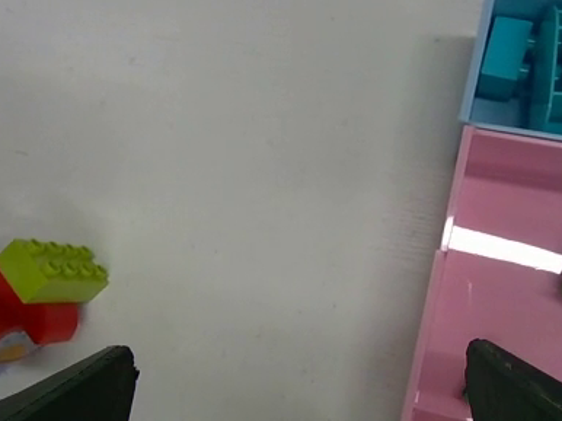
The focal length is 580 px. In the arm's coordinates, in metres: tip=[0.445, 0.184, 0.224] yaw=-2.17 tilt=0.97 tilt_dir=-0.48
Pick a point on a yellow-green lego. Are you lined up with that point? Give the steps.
Yellow-green lego: pixel (48, 273)
Going straight down, the gripper lands at: (369, 342)
Gap right in the picture ~ -0.170 m
Gap up in the picture ~ 0.040 m
Picture right, in the arm's axes = (cos(yaw), sin(yaw)) = (cos(-2.17), sin(-2.17)) = (-0.564, -0.826)
Picture up, in the arm's axes = (-sin(yaw), cos(yaw)) = (0.826, -0.564)
Move = gap right * picture right + gap up * picture up = -0.170 * (-0.564, -0.826) + 0.040 * (0.826, -0.564) = (0.129, 0.118) m
Goal = tip + move = (0.445, 0.184) + (0.129, 0.118) = (0.574, 0.302) m
Length of the move = sqrt(0.129**2 + 0.118**2) = 0.175 m
Lined up (within 0.02 m)? 0.175 >= 0.02, so no
